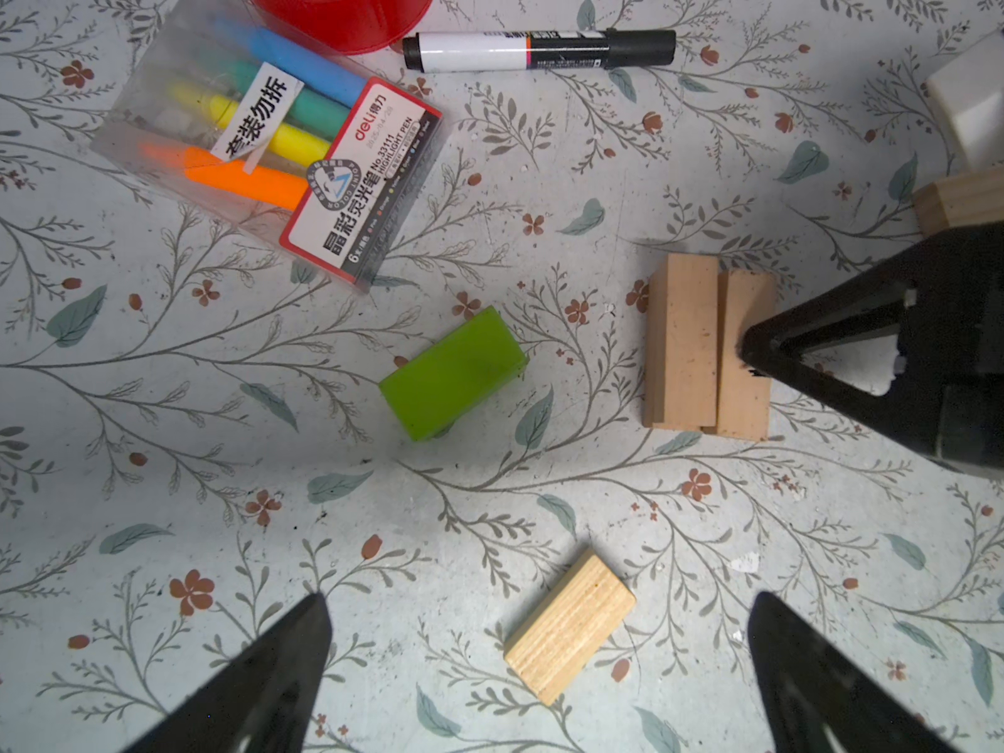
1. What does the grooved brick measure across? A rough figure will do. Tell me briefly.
I'd say 33 millimetres.
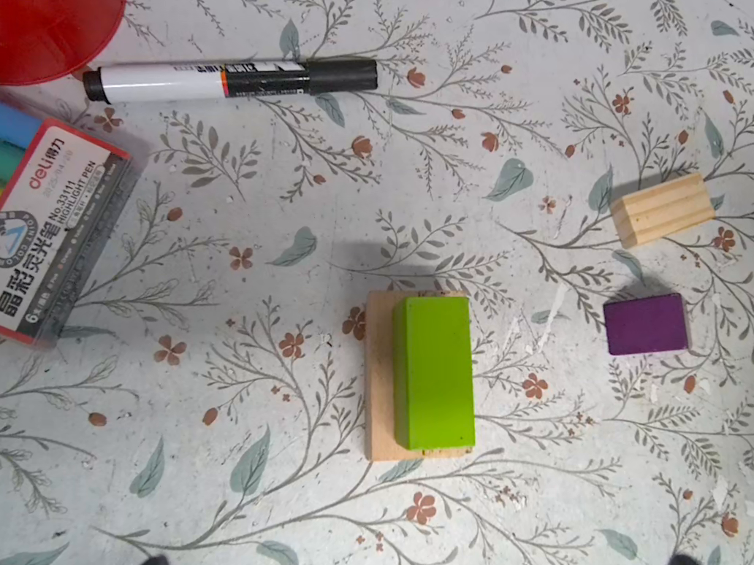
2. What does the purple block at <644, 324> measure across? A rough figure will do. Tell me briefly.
I'd say 30 millimetres.
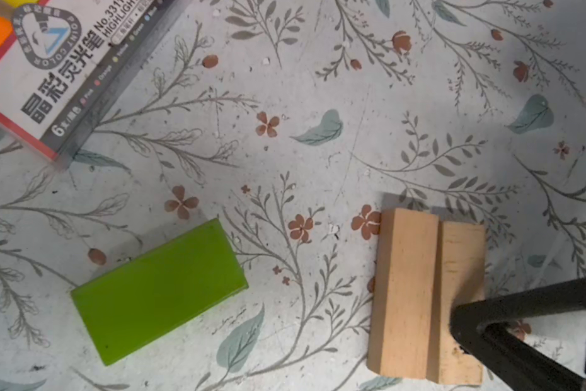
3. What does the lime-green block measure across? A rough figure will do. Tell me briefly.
I'd say 29 millimetres.
